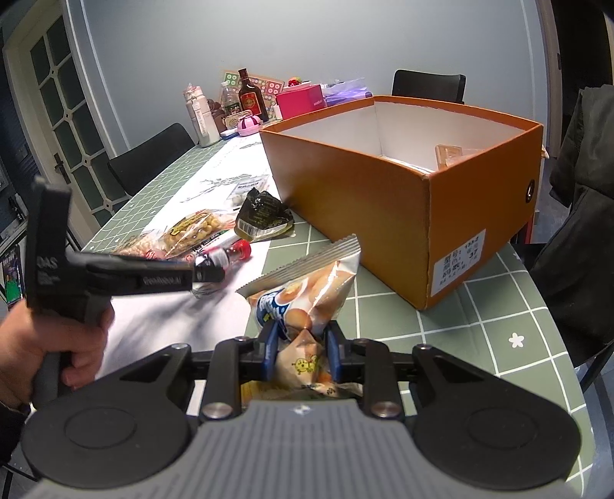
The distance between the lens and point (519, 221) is 24.2 centimeters.
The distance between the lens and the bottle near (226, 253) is 30.7 centimeters.
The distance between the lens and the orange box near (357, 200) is 22.7 centimeters.
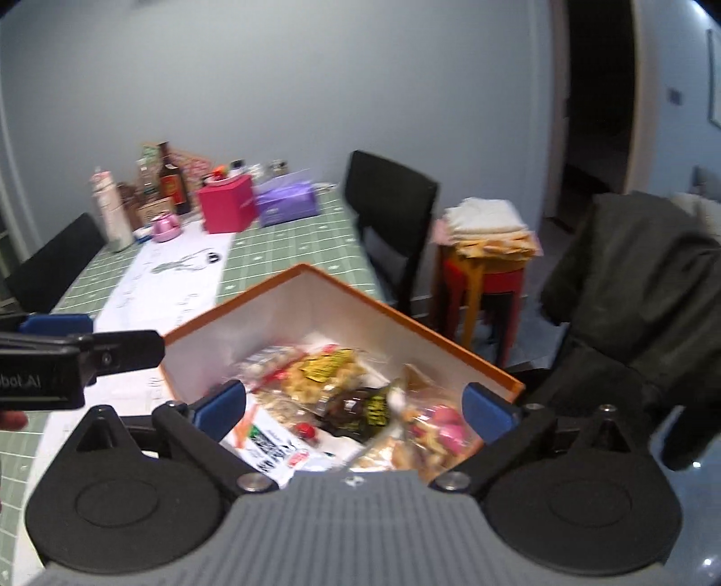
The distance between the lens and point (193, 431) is 7.1 centimeters.
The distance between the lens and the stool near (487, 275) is 96.1 centimeters.
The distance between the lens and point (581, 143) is 210.8 centimeters.
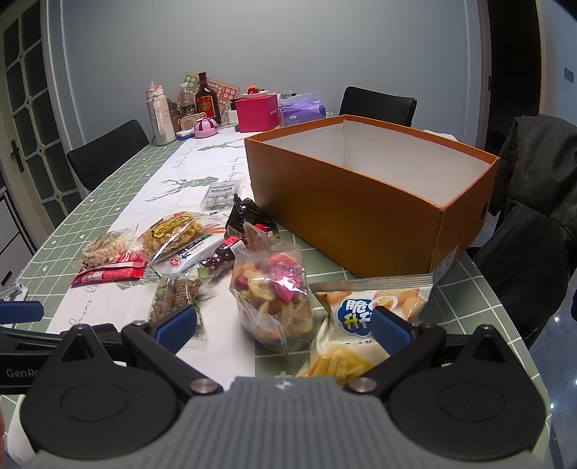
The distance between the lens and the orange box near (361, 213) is 24.1 centimeters.
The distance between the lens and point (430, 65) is 95.2 centimeters.
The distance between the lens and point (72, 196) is 135.1 centimeters.
